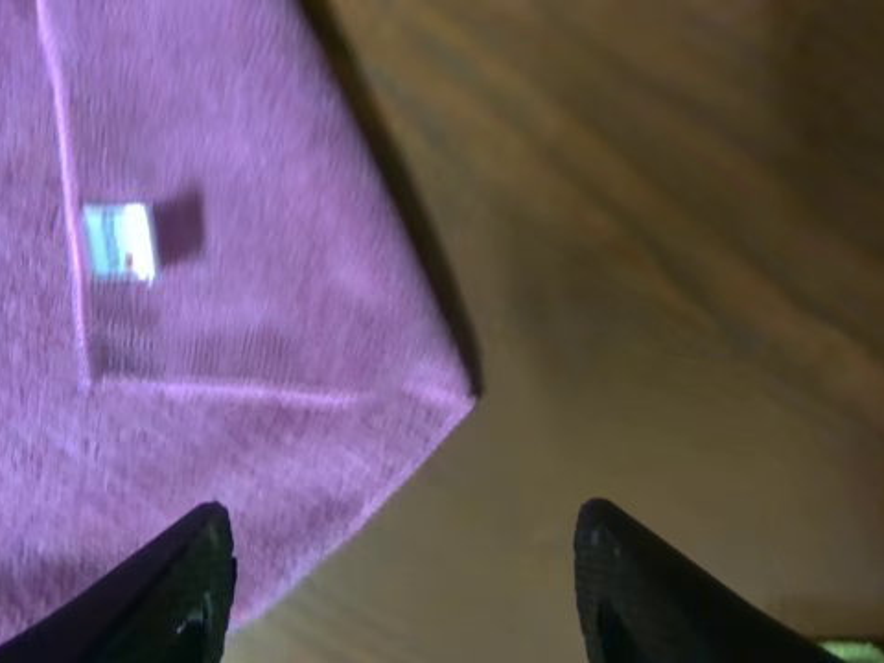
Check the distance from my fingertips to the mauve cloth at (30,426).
Approximately 16.6 centimetres.
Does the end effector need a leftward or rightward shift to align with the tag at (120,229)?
Left.
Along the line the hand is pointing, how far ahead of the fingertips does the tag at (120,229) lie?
Approximately 11.4 centimetres.
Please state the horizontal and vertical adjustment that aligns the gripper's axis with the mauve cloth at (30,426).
Left by 12.6 centimetres / down by 4.4 centimetres.
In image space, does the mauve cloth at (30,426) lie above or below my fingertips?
Above.
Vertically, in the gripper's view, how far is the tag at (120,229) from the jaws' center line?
Up by 2.1 centimetres.
